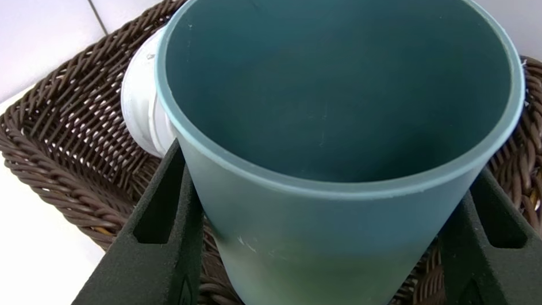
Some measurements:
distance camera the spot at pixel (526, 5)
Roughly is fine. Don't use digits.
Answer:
eighteen centimetres
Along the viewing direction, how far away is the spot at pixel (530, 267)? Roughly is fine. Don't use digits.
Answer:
seven centimetres
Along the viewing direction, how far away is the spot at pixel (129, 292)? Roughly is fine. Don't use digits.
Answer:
seven centimetres
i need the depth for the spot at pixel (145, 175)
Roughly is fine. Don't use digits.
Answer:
thirty-one centimetres
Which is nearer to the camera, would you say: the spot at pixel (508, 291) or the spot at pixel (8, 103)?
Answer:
the spot at pixel (508, 291)
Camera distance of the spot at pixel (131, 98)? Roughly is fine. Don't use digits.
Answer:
twenty-five centimetres
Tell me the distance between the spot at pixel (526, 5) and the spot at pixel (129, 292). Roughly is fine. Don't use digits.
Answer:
twenty-two centimetres
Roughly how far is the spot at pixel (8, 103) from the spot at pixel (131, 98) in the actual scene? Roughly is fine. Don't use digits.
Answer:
thirty centimetres
